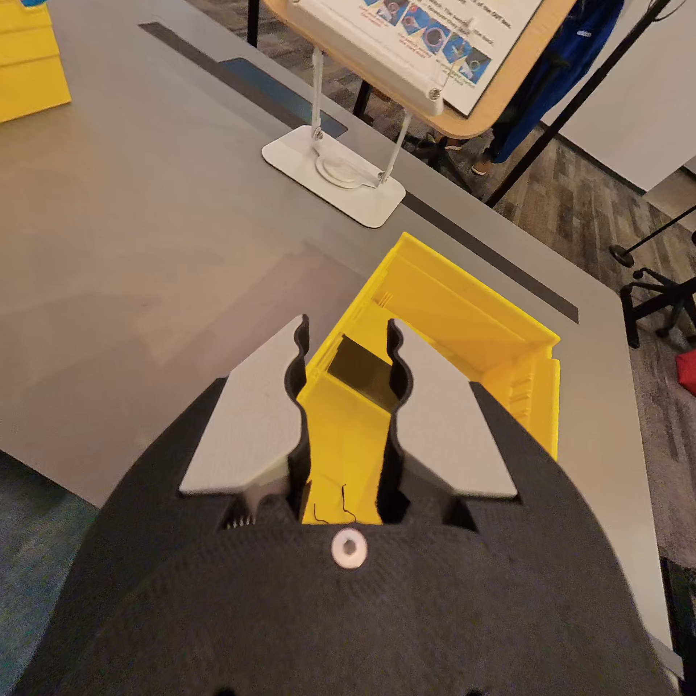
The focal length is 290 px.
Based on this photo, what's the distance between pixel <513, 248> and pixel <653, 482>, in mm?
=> 1625 millimeters
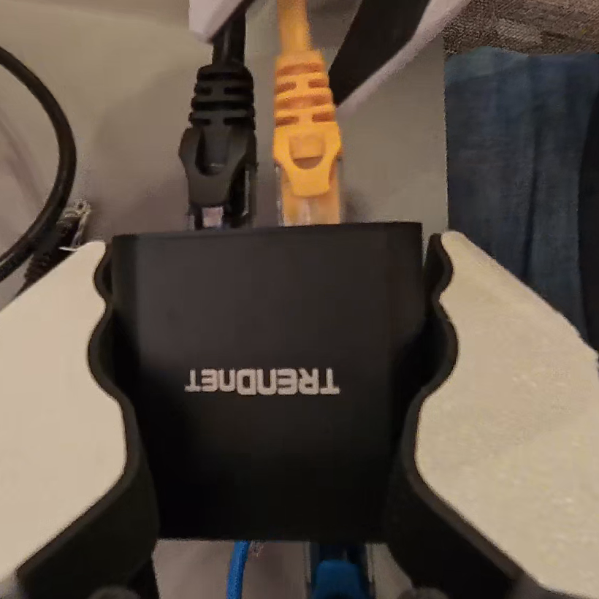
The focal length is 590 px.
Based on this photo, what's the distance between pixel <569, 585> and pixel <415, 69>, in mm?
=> 298 millimeters
